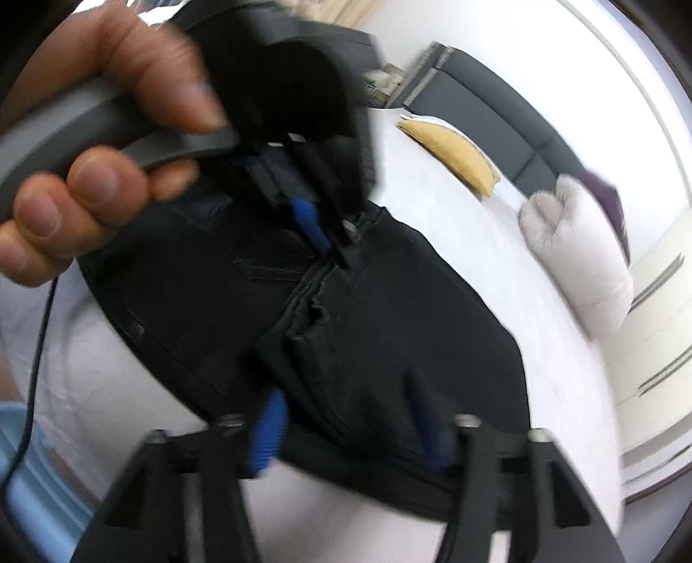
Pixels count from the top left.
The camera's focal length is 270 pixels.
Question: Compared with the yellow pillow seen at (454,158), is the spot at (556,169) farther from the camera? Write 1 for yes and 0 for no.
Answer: 1

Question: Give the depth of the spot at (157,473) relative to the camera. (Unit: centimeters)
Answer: Close to 4.4 centimeters.

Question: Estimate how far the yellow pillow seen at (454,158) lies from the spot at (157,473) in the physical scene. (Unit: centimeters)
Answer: Somewhere around 95.4 centimeters.

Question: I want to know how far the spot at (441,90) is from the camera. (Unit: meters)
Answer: 1.315 meters or so.

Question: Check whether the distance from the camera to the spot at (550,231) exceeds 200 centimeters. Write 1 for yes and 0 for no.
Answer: 0

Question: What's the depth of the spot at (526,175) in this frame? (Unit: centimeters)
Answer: The spot at (526,175) sits about 150.5 centimeters away.

